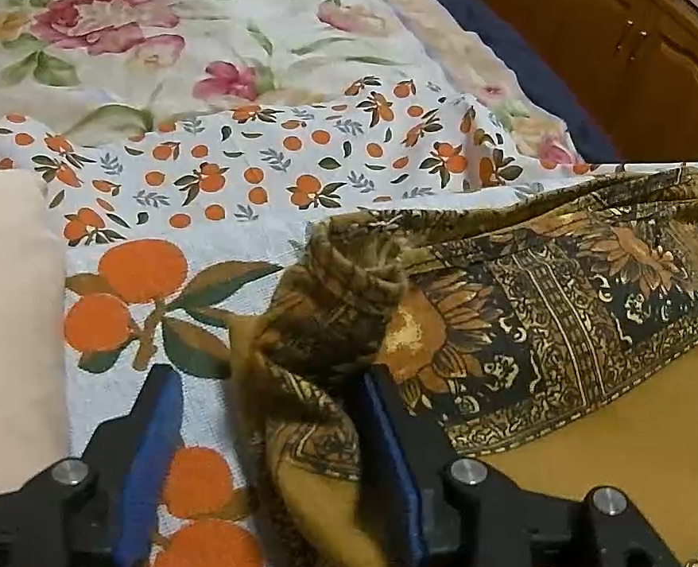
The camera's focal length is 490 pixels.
<question>What's the range from the camera to the surface at (x=444, y=266) (cm)? Return JSON.</question>
<answer>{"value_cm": 13.6}</answer>
<question>Checking: how far is the surface at (x=185, y=477) from my camera right now (cm)? Return JSON.</question>
<answer>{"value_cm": 11.2}</answer>
<question>Check: the surface at (x=630, y=446) nearer than 20 cm to camera? Return JSON.</question>
<answer>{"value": true}</answer>
<question>Between the surface at (x=630, y=446) and the surface at (x=347, y=64), what's the distance (cm)? Return JSON.</question>
<answer>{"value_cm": 70.7}</answer>
<question>Measure the straight-line distance from the surface at (x=444, y=266) to the surface at (x=185, y=477). Report lengths in cm. Return JSON.</question>
<answer>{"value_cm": 8.9}</answer>
<question>If you measured from the camera, how much farther would the surface at (x=347, y=64) be than the surface at (x=108, y=179) (cm)? Return JSON.</question>
<answer>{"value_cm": 25.1}</answer>
<question>Give me the depth of the surface at (x=495, y=334). Report lengths in cm. Return JSON.</question>
<answer>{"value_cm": 12.7}</answer>
<question>Checking: how far is the surface at (x=32, y=500) from my camera right now (cm)? Return JSON.</question>
<answer>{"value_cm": 6.2}</answer>
